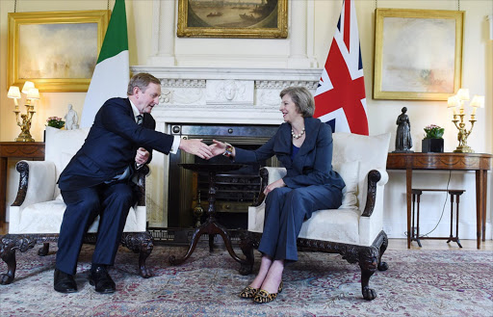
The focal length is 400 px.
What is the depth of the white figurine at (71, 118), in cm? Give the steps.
Edges: (71, 104), (71, 130)
Actual size ≈ 27.5 cm
Apparent size = 130 − 104 = 26 px
Depth = focal length × actual size / apparent size = 400 × 27.5 / 26 = 423.1 cm
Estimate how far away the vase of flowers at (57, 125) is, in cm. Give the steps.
Edges: (43, 139), (64, 122)
Actual size ≈ 29.4 cm
Apparent size = √((64 − 43)² + (139 − 122)²) = 27 px
Depth = focal length × actual size / apparent size = 400 × 29.4 / 27 = 435.6 cm
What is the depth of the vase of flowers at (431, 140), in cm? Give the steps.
Edges: (432, 124), (432, 152)
Actual size ≈ 28.4 cm
Apparent size = 152 − 124 = 28 px
Depth = focal length × actual size / apparent size = 400 × 28.4 / 28 = 405.7 cm
